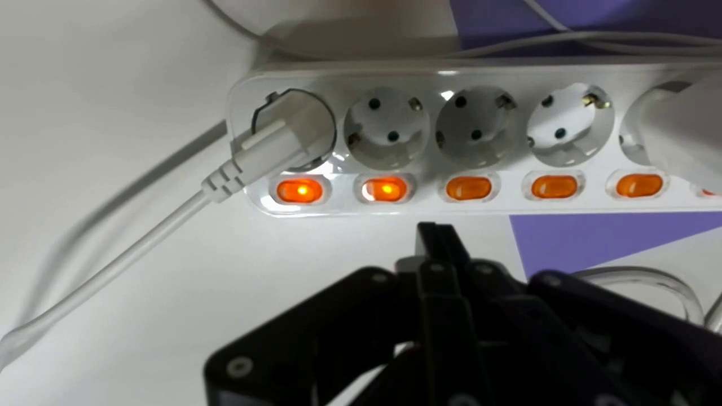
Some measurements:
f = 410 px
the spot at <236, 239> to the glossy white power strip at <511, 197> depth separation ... 5.3 cm
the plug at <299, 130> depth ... 17.2 cm
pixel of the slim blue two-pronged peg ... Not in frame
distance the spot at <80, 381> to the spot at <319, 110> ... 29.3 cm
